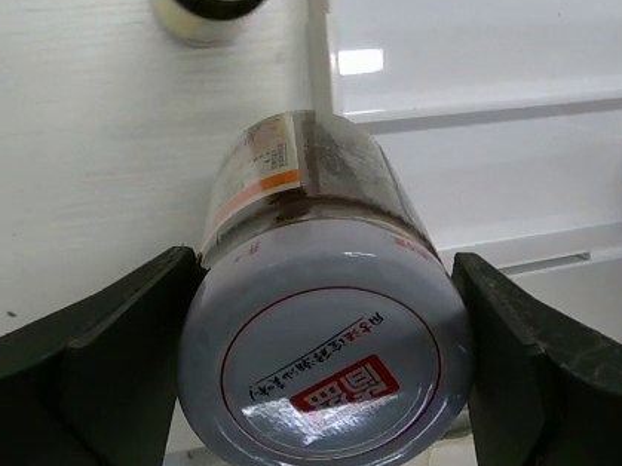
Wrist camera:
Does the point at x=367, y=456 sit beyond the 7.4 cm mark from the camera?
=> yes
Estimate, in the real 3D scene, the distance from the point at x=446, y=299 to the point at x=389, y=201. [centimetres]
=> about 2.9 cm
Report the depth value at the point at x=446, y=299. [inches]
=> about 4.4 in
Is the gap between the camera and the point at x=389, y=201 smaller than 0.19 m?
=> yes
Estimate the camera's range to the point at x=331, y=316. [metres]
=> about 0.108 m
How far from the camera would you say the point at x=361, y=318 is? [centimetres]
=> about 10.9 cm
